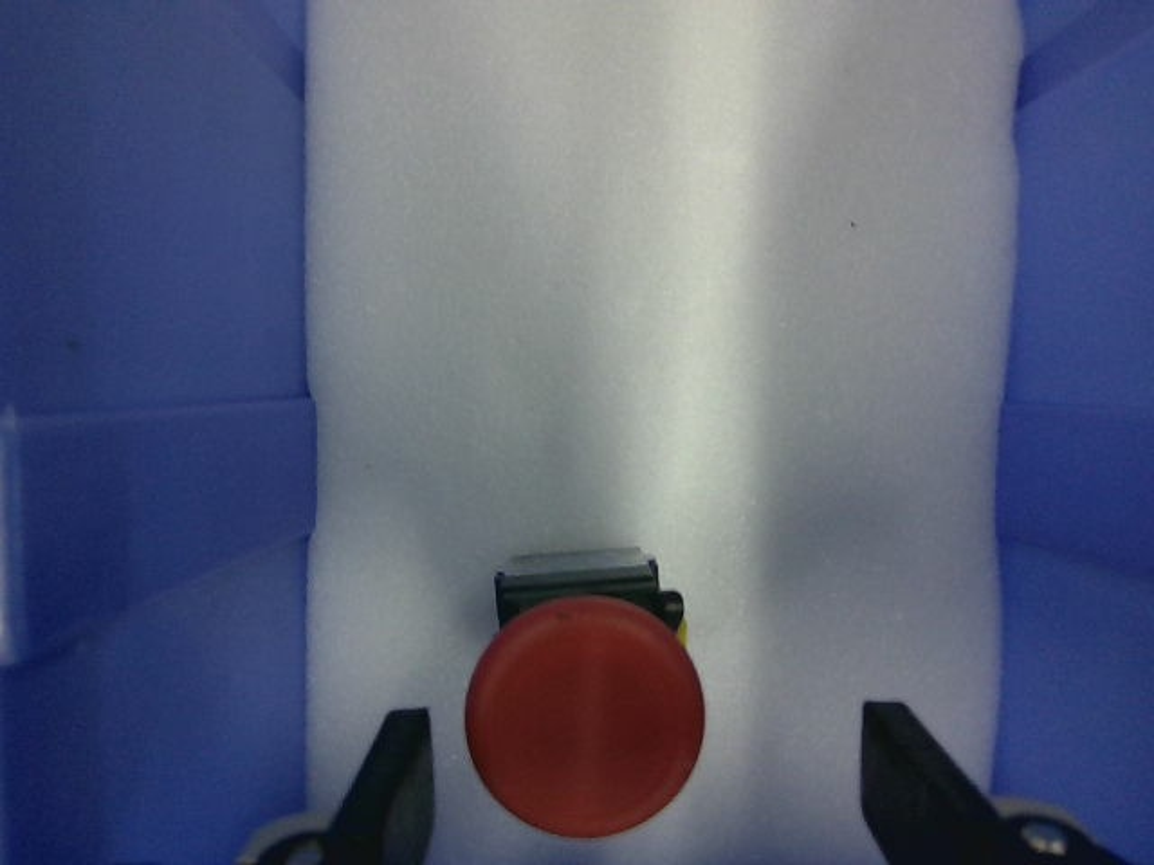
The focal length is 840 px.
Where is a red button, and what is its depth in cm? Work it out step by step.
Location: (583, 707)
Edge pixels: (466, 717), (704, 717)
Size in pixels = 704 - 466 = 238 px
True size: about 4.0 cm
Depth = focal length * true size / size in pixels = 840 * 4.0 / 238 = 14.1 cm
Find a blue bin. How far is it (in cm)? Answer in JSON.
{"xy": [157, 418], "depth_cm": 13.4}
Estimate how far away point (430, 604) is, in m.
0.208
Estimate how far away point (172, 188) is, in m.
0.141
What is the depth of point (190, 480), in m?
0.145
